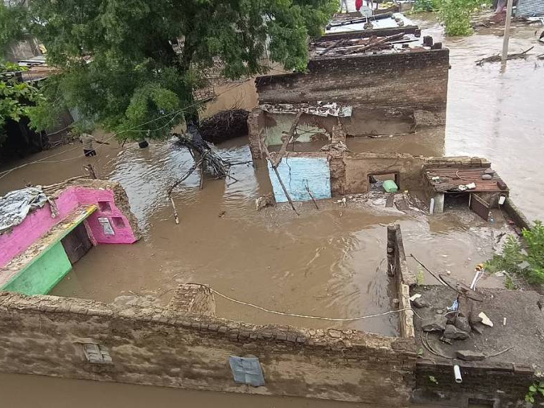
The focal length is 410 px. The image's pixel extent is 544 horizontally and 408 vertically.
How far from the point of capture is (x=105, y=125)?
12.4m

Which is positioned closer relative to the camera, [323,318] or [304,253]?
[323,318]

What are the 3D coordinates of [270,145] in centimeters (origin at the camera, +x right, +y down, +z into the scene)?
(-4, -240, 1681)

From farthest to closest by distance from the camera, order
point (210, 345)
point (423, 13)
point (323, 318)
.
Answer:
point (423, 13) > point (323, 318) > point (210, 345)

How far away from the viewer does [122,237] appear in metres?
11.9

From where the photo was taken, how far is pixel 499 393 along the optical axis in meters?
6.09

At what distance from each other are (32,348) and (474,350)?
7668 millimetres

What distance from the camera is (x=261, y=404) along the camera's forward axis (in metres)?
7.01

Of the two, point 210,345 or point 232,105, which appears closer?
point 210,345

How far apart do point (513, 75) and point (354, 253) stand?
52.2 ft

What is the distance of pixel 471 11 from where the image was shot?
1175 inches

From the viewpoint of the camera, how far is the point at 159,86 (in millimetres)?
11943

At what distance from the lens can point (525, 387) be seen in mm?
5875

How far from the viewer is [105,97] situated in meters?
12.8

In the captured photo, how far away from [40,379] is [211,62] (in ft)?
32.0

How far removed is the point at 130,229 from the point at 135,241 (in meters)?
0.49

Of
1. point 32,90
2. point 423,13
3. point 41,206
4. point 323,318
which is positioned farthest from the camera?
point 423,13

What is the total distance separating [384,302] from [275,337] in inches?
145

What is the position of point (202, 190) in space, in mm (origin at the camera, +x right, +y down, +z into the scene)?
(-2482, -495, 14655)

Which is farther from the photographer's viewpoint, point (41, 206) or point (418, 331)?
point (41, 206)

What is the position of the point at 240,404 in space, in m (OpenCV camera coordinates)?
(-0.54, 3.46, 7.09)

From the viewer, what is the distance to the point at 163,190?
14.9m

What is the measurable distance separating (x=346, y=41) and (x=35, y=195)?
15870 millimetres
